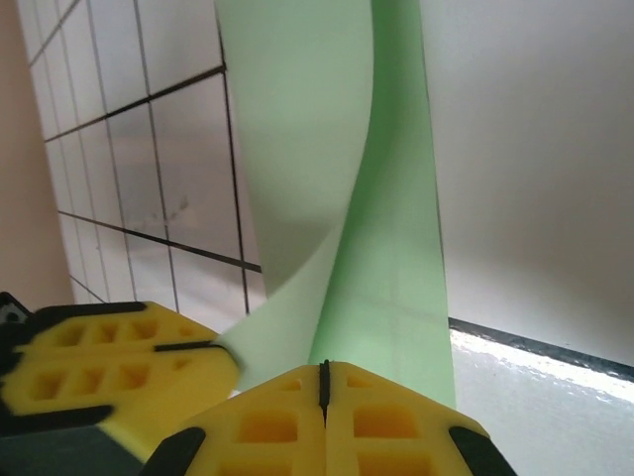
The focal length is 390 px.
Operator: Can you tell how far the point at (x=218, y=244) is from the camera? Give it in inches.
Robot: That's 9.0 in.
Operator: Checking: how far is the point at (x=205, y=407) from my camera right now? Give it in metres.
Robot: That's 0.122 m.
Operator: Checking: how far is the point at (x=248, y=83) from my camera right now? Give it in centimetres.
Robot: Estimated at 18.0 cm.
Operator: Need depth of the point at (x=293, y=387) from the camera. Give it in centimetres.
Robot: Approximately 8.0 cm.
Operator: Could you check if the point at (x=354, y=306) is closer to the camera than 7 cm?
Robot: No
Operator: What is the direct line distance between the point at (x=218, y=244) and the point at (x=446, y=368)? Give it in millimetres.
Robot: Looks like 147 mm.
